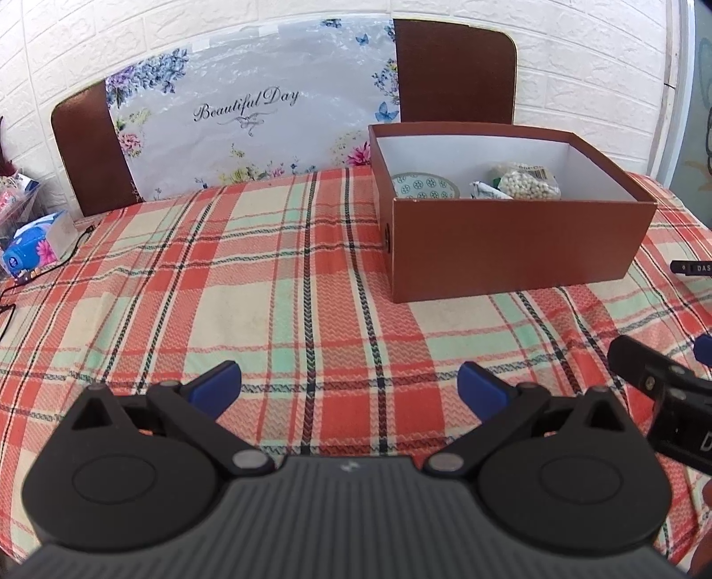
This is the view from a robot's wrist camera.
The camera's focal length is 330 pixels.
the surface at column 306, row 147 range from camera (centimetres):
49.1
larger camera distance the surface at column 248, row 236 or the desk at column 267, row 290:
surface at column 248, row 236
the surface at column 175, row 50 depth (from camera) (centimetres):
36.1
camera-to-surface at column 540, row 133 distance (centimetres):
34.3
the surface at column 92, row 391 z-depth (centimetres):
7.4
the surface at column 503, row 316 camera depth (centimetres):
26.8
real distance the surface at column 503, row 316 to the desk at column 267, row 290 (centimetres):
21.8
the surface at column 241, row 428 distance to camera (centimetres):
20.6
